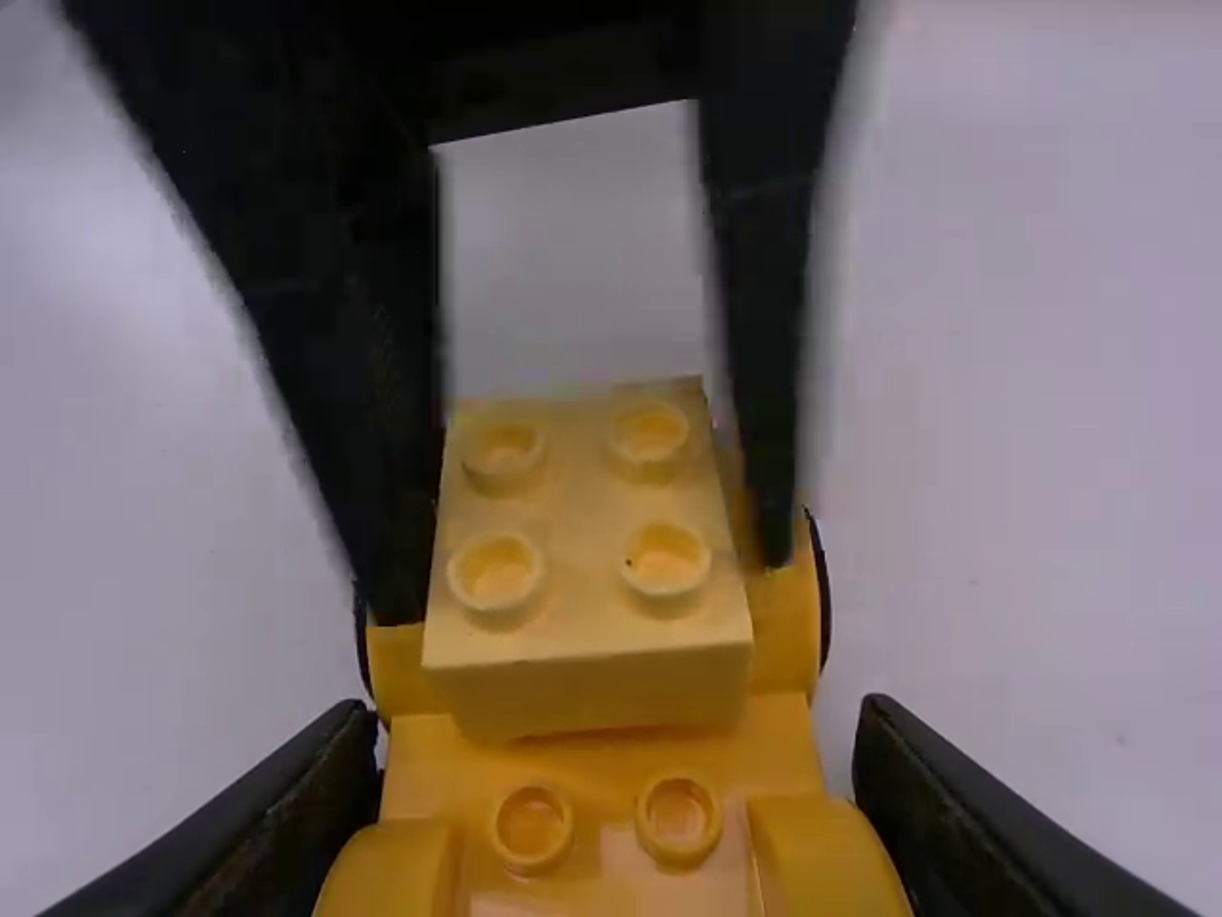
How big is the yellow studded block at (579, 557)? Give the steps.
Physical size ≈ 3.9 cm
Opposite edges: (568, 401), (593, 728)
Size in pixels = √((593 − 568)² + (728 − 401)²) = 328 px
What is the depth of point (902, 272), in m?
0.18
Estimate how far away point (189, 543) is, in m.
0.13
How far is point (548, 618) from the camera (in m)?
0.08
